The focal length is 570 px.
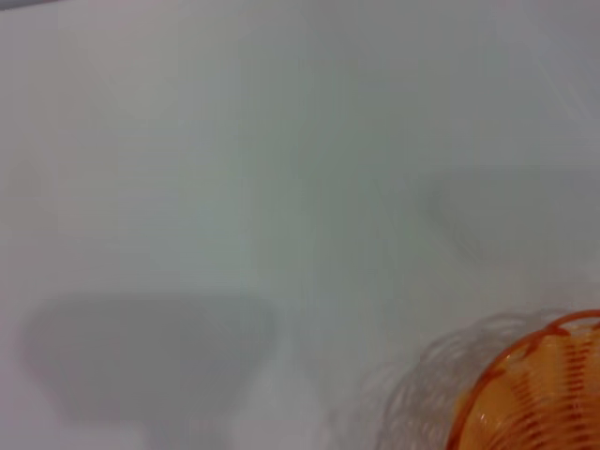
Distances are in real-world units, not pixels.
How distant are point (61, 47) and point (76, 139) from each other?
56 millimetres

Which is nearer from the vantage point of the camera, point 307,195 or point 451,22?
point 307,195

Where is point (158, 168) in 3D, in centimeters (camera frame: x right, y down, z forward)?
(-6.5, -2.9, 27.5)

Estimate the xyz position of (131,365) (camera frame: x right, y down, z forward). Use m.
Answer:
(-0.066, 0.056, 0.234)

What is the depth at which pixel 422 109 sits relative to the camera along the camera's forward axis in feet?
1.043

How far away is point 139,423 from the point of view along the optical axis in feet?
0.740

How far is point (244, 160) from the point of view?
285 mm

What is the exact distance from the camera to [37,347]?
0.758 feet

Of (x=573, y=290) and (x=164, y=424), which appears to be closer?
(x=164, y=424)

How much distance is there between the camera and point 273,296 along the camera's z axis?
0.257m

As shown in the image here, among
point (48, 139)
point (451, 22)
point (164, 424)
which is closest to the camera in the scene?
point (164, 424)

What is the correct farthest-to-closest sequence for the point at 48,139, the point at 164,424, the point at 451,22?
the point at 451,22 → the point at 48,139 → the point at 164,424

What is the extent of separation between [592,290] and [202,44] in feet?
0.781

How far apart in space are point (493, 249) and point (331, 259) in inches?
3.30

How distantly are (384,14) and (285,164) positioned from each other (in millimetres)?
125

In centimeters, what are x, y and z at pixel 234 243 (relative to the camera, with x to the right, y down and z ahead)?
(-2.7, 0.7, 26.5)

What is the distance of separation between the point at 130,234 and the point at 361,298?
4.29 inches

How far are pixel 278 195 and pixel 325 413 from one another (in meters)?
0.104

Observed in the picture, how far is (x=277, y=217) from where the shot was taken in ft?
0.900

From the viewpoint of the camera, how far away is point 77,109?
11.05 inches

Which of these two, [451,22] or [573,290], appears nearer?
[573,290]

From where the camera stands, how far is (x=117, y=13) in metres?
0.310

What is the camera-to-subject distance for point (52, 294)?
0.791 feet
